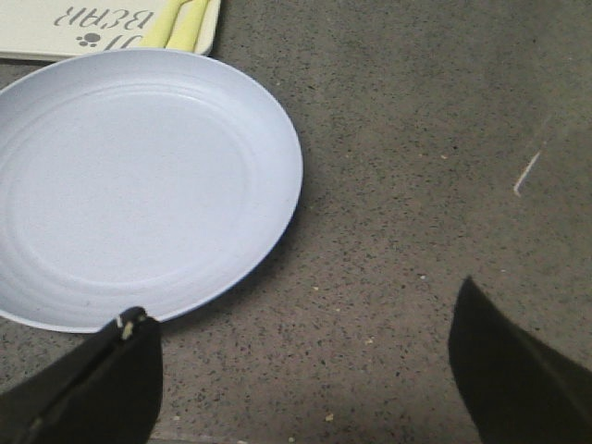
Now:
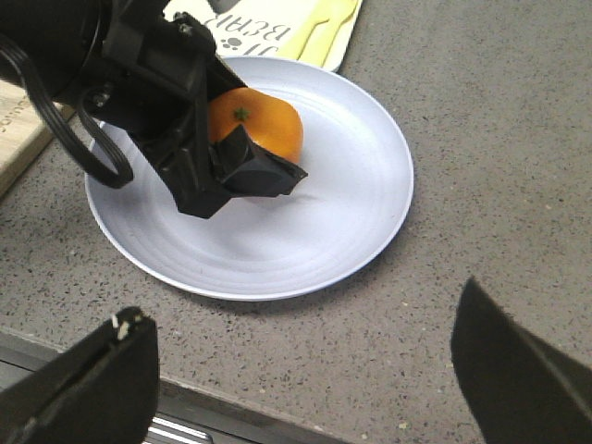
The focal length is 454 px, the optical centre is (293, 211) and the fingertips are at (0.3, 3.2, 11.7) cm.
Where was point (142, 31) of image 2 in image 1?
out of view
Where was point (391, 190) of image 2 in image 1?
[282, 171]
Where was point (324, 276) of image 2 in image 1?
[226, 277]
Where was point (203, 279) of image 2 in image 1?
[89, 313]
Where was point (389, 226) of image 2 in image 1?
[285, 211]
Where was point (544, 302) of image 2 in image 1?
[452, 254]
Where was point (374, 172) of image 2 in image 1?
[263, 155]
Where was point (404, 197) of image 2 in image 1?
[295, 177]
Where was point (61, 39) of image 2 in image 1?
out of view
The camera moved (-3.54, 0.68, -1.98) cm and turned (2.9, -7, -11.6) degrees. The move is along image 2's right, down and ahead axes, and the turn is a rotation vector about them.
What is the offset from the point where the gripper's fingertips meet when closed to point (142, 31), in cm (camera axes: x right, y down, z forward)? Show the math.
Match in image 1: out of view, so can't triangulate
Estimated depth ≈ 20.6 cm
Right of the camera ≈ -6.7 cm
Down from the camera ≈ -8.0 cm
From the fingertips = (right, down, depth) - fingertips = (-6.7, -8.0, 20.6) - (0.3, 3.2, 11.7) = (-7.0, -11.2, 8.9) cm
Would the fingertips close on that exact spot? no
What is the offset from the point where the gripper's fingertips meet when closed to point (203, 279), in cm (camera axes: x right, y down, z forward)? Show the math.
Match in image 1: (89, 313)
Lens distortion: small
Corrected for the turn = (89, 313) rotated by (-2.9, 7, 11.6) degrees = (133, 296)
Shift in x = 133 - 203 = -70 px
Pixels from centre = 133 - 293 = -160 px
Depth = (focal length × move right - pixels from centre × move ahead) / shift = (454 × (-3.54) - (-160) × (-1.98)) / (-70) = (-1607.16 - 316.8) / (-70) = -1923.96 / (-70) = 27.5 cm
Right of the camera = (x - centre x) × depth / focal length = (203 - 293) × 27.5 / 454 = -5.5 cm
Down from the camera = (y - centre y) × depth / focal length = (279 - 211) × 27.5 / 454 = 4.1 cm
From the fingertips = (right, down, depth) - fingertips = (-5.5, 4.1, 27.5) - (0.3, 3.2, 11.7) = (-5.8, 0.9, 15.8) cm
Would the fingertips close on that exact spot? no
